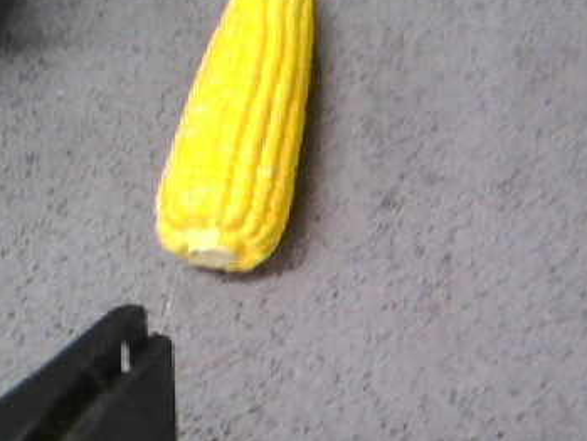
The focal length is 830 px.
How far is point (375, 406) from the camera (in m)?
0.30
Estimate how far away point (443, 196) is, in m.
0.36
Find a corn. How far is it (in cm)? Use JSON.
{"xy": [227, 180], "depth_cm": 31.0}
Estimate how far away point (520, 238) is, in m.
0.34
